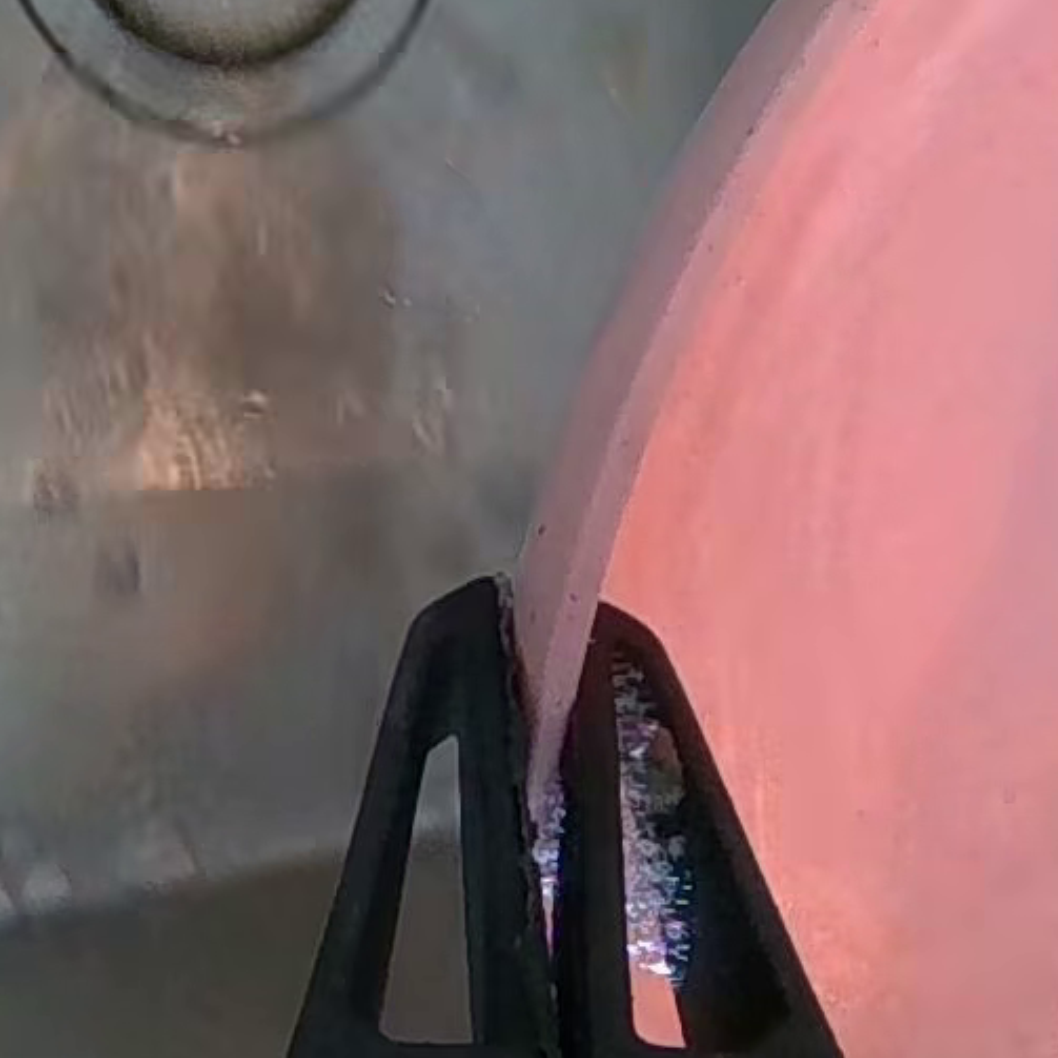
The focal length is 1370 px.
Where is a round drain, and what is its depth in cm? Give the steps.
Pixel: (234, 19)
Edges: (43, 30), (409, 30)
Apparent size = 409 - 43 = 366 px
Real size: about 9.8 cm
Distance = focal length * real size / apparent size = 1370 * 9.8 / 366 = 36.7 cm
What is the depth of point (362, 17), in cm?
36.9
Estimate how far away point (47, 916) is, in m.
0.414
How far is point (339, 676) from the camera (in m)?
0.431
